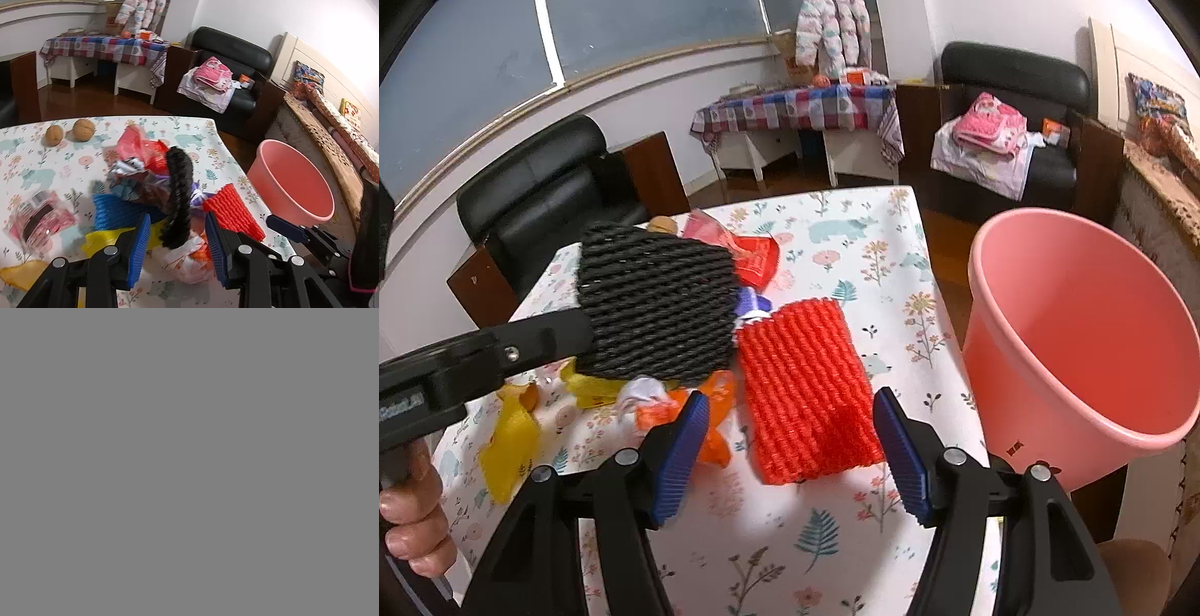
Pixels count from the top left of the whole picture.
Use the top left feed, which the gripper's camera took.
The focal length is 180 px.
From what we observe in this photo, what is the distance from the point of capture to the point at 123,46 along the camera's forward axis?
3.692 ft

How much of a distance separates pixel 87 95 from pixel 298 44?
2087mm

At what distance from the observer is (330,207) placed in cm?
28.2

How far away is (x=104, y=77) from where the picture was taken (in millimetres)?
1722

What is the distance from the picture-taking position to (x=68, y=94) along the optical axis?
1.32m

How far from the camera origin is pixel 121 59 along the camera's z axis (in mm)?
1189

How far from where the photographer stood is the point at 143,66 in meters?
1.26

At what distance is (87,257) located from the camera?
0.14 m

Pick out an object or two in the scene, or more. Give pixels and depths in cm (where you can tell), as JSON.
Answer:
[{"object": "table", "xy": [35, 178], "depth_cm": 17.9}, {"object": "black leather armchair", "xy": [231, 50], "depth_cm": 145.7}, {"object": "checked red-and-blue cloth", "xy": [102, 47], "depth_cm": 113.0}, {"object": "bed", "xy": [334, 137]}]

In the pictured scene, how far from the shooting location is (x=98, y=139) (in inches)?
10.74

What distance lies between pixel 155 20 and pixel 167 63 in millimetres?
623

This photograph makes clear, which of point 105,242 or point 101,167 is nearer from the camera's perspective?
point 105,242

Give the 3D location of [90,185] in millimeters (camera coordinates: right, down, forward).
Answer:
(-130, 40, 206)

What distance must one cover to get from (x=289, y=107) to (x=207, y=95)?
0.59 metres

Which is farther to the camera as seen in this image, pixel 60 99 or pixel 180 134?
pixel 60 99

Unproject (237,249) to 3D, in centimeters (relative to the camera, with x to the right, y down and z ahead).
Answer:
(2.3, 4.4, 7.2)

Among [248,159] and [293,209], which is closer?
[293,209]

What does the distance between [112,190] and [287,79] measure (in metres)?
1.93
